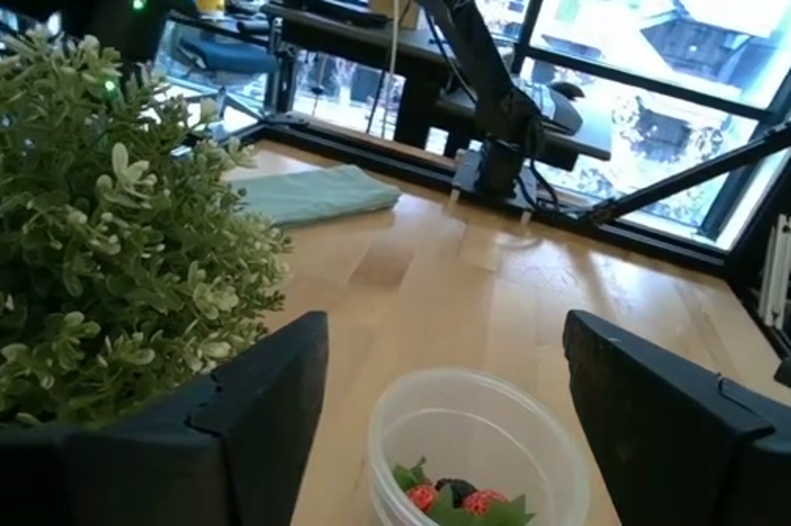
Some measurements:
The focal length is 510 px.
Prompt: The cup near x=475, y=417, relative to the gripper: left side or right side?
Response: right

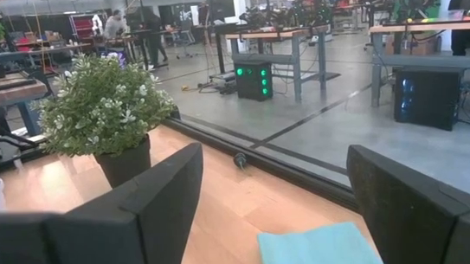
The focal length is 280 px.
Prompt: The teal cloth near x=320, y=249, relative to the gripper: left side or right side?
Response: right

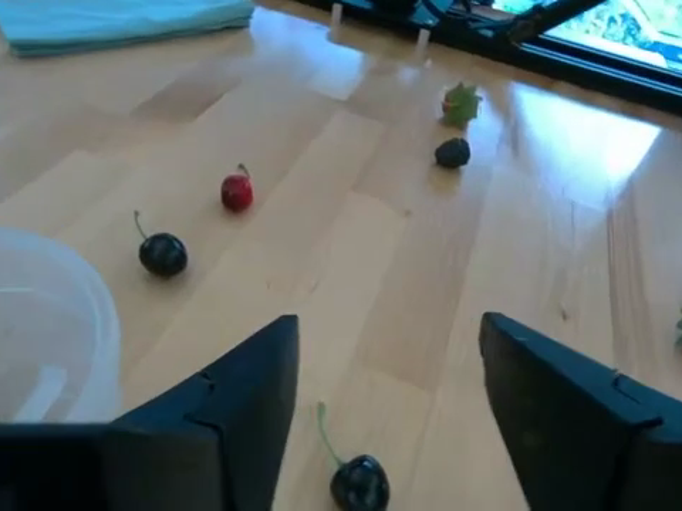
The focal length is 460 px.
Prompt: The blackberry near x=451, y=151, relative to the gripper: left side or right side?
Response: right

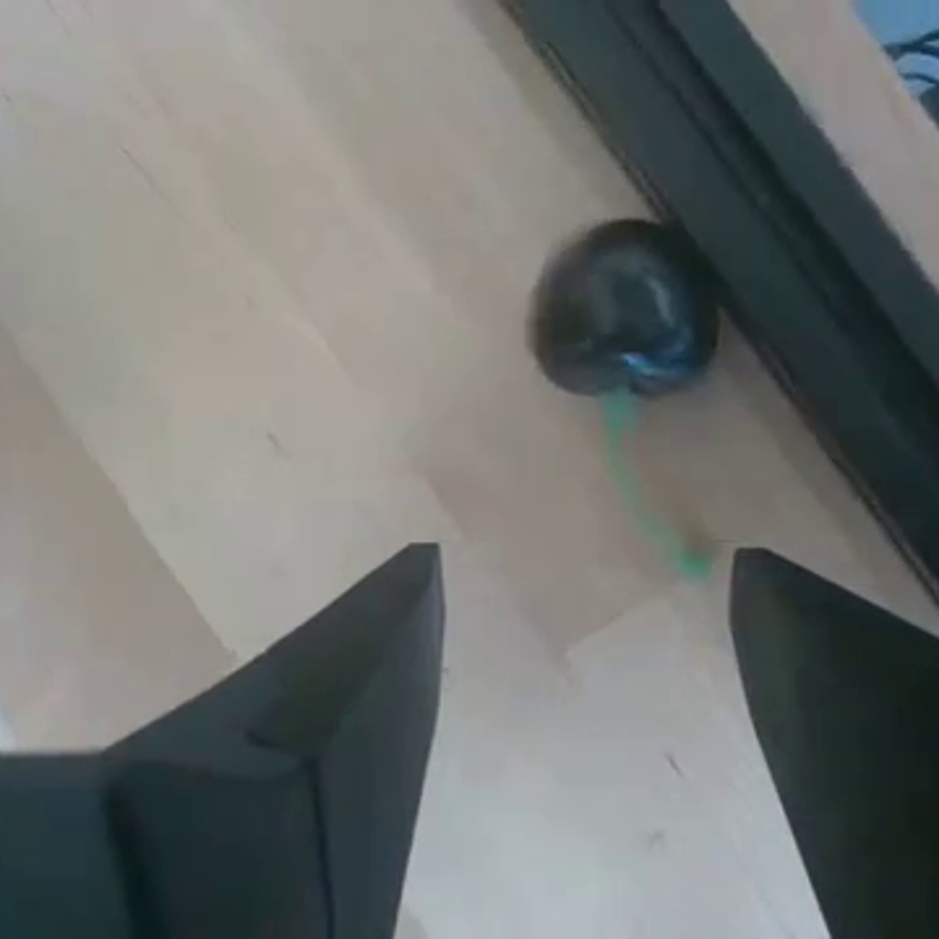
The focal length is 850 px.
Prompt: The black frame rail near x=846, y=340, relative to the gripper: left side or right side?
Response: right

